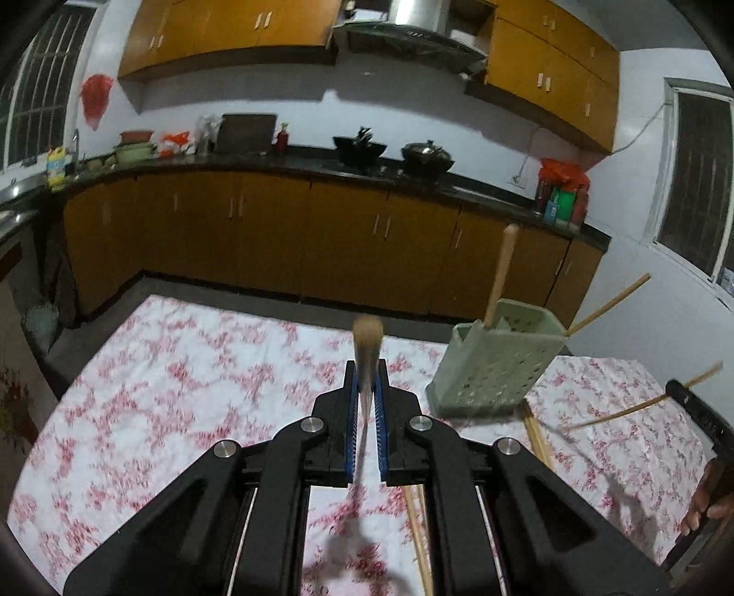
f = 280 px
Say the depth of the point at (x=286, y=459). Give it in cm. No need to be exact.
Answer: 6 cm
Determine whether the perforated green holder at (x=498, y=362) is positioned at a distance of less than 13 cm from the camera.
Answer: No
Quick one: the point at (x=220, y=328) or the worktop at (x=184, y=413), which is farther out from the camera?
Answer: The point at (x=220, y=328)
